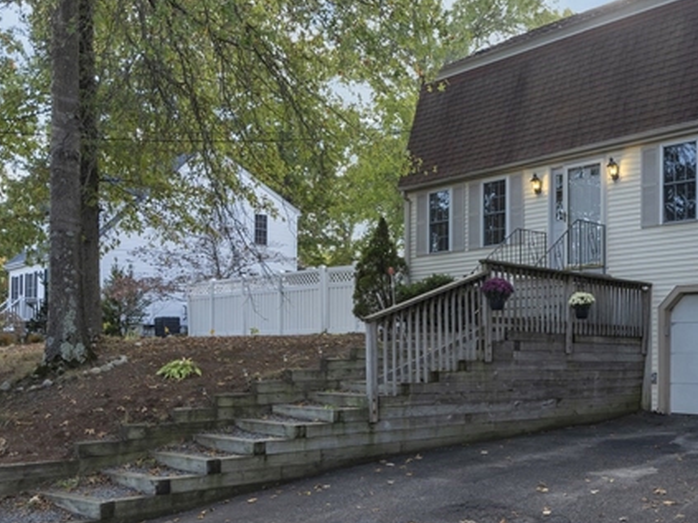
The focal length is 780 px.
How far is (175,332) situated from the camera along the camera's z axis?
86.3ft

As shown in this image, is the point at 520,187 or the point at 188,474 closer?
the point at 188,474

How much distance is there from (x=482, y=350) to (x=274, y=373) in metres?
2.63

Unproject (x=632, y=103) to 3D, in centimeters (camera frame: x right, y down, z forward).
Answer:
(477, -264, 1277)

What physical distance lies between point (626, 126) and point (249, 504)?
29.6 ft

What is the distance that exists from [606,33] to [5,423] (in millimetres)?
11254

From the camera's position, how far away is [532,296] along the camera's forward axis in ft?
34.2

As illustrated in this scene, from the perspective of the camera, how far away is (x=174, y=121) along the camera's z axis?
10.8 m

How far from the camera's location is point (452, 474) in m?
7.44

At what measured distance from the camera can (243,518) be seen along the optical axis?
21.6ft

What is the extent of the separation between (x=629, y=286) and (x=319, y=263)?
1809cm

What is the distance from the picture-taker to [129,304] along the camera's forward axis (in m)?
24.3

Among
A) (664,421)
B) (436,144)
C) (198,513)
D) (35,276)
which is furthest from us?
(35,276)

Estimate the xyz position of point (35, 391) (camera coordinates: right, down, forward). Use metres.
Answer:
(-3.61, 1.60, 9.87)

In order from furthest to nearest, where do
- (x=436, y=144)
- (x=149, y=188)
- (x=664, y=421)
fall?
1. (x=436, y=144)
2. (x=149, y=188)
3. (x=664, y=421)

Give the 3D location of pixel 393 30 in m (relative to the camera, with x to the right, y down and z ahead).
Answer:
(0.61, -2.73, 9.83)

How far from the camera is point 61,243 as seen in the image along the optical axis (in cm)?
1027

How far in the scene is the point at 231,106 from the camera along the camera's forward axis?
1065cm

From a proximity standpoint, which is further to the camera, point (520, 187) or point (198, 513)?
point (520, 187)

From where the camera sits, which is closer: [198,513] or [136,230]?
[198,513]

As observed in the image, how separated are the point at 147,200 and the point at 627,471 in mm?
9437

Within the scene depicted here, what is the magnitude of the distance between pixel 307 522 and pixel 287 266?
22.6 meters

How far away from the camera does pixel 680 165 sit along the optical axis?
472 inches
